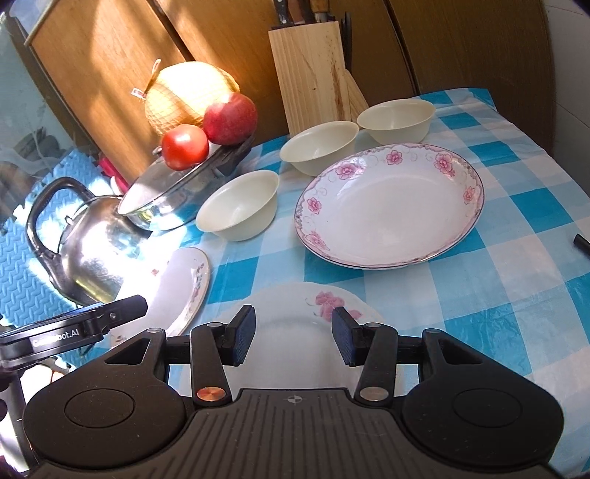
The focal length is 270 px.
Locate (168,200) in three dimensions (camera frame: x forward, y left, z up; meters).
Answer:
(0.377, 0.187, 0.072)

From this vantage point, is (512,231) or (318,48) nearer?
(512,231)

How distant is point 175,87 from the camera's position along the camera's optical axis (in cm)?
34.3

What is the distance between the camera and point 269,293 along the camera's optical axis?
23.7 centimetres

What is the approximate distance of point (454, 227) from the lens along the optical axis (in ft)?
0.664

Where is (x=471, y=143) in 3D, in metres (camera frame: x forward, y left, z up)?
(0.293, -0.237, 0.141)

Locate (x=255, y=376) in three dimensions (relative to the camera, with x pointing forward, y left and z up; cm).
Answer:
(19.6, 2.9, -9.9)

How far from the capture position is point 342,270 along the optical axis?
245 mm

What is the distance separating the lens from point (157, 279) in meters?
0.352

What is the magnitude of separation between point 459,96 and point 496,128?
152 mm

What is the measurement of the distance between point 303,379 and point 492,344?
0.136m

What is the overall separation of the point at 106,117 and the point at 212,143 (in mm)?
418

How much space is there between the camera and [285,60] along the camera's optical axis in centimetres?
36.2

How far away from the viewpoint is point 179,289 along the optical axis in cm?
31.4

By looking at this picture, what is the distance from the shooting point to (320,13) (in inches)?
11.73

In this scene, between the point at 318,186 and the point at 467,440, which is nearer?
the point at 467,440

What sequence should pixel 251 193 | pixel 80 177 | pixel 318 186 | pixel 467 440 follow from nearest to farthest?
pixel 467 440, pixel 318 186, pixel 251 193, pixel 80 177

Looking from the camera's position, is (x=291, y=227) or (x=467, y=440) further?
(x=291, y=227)

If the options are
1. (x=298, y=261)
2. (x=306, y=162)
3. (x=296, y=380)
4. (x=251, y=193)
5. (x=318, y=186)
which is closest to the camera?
(x=296, y=380)

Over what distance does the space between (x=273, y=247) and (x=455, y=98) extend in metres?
0.437

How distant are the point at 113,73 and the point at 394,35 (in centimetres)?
60.0

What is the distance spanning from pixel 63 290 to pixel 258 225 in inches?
16.60

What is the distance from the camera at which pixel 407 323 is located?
0.184 metres
